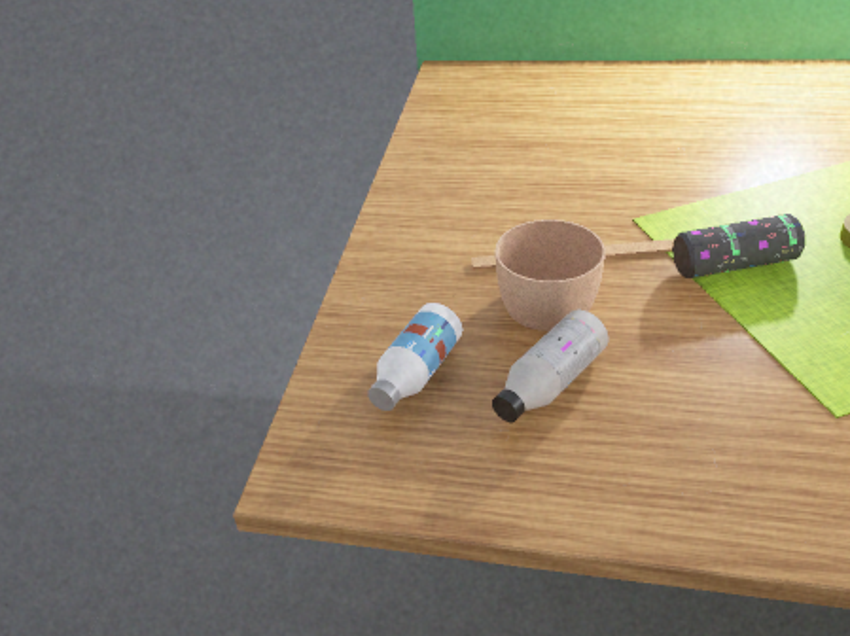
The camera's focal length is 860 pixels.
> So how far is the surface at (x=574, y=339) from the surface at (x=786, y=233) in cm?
29.9
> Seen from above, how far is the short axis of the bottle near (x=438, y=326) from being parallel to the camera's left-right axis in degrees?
31
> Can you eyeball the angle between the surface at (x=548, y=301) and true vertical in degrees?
5
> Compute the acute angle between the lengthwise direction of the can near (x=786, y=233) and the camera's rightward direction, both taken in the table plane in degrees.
11
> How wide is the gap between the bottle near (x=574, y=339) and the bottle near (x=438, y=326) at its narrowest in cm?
7.2
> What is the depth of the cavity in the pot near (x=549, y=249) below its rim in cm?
7.2
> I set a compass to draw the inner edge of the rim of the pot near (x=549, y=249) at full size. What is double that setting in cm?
11.2
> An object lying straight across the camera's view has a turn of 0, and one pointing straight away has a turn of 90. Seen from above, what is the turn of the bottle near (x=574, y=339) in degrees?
50
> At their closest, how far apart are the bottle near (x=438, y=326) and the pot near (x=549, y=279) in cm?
6.3
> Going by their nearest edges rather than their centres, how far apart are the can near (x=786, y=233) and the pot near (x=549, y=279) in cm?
9.9
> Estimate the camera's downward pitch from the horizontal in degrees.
40
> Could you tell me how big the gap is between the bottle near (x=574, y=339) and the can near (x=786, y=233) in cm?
15.4
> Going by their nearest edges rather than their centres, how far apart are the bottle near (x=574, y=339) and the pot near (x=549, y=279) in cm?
0.9
